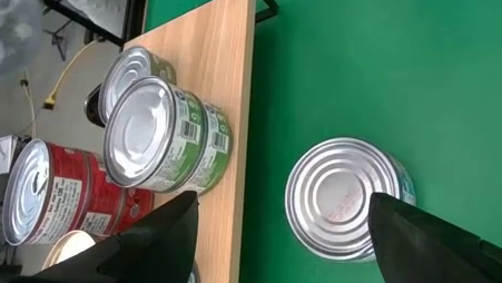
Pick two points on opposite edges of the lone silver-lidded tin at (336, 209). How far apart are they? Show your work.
True size ≈ 8.2 cm
Opposite edges: (307, 249), (381, 150)
Size in pixels = √((381 − 307)² + (249 − 150)²) = 124 px
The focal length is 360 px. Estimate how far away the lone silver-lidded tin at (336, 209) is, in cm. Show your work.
Distance = focal length × true size ÷ size in pixels = 360 × 8.2 ÷ 124 = 23.8 cm
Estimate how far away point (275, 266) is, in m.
0.292
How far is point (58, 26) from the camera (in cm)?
288.5
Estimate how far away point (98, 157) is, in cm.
31.2
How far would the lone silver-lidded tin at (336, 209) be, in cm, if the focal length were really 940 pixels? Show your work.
Distance = focal length × true size ÷ size in pixels = 940 × 8.2 ÷ 124 = 62.2 cm
